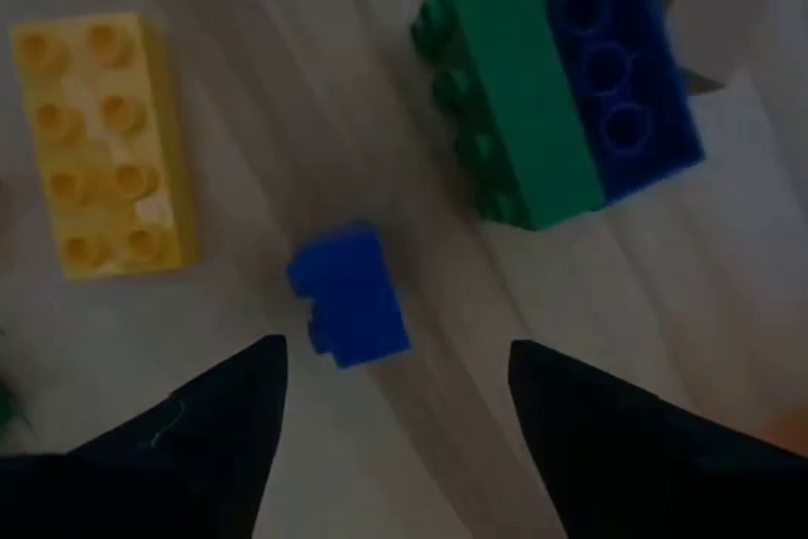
Hauling the small blue block at (350, 292) over to the yellow block at (106, 142), which side of the small blue block at (350, 292) is the leading side, right or left?
=> left
If the image is turned a quarter turn clockwise, does the small blue block at (350, 292) end up lower or higher than the joined green-and-blue block at (555, 98)?
=> higher
Seen from the camera, does reaching the yellow block at (106, 142) from its right put the hand between the joined green-and-blue block at (555, 98) and the yellow block at (106, 142)?
=> yes
If a horizontal line sweeps up the photo from its bottom edge, which would it touch first, the small blue block at (350, 292) or the joined green-and-blue block at (555, 98)?
=> the small blue block
